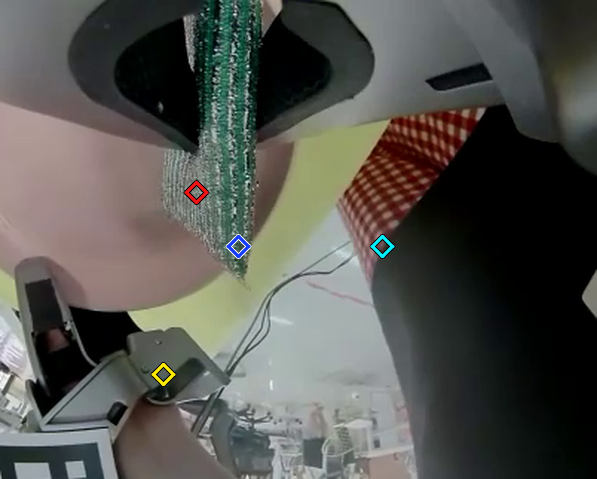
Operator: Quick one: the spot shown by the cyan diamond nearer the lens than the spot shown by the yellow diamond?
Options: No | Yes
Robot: No
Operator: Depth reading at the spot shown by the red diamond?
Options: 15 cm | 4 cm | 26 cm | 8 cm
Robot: 8 cm
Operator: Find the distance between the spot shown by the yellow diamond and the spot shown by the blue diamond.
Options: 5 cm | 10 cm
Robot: 10 cm
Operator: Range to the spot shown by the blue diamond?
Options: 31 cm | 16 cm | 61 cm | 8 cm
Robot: 8 cm
